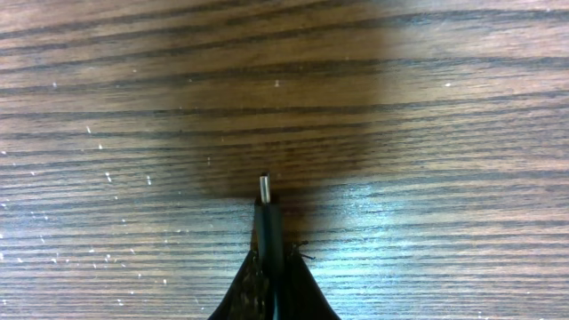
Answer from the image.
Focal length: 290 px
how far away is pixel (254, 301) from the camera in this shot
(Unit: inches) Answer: 2.4 in
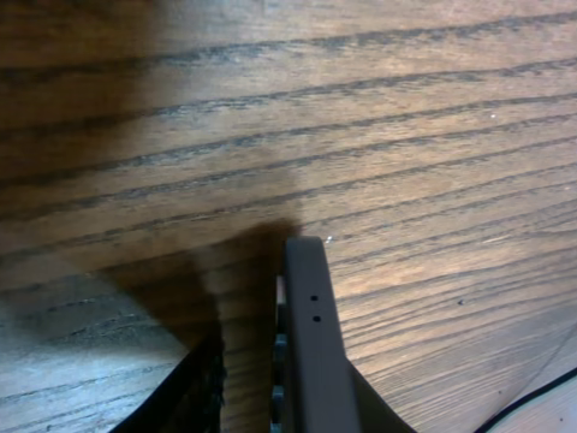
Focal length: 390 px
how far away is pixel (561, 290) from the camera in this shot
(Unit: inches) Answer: 7.2 in
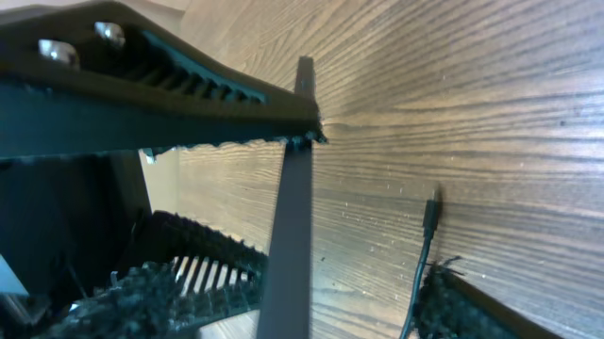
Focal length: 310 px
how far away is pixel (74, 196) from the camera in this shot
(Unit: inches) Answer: 3.8 in
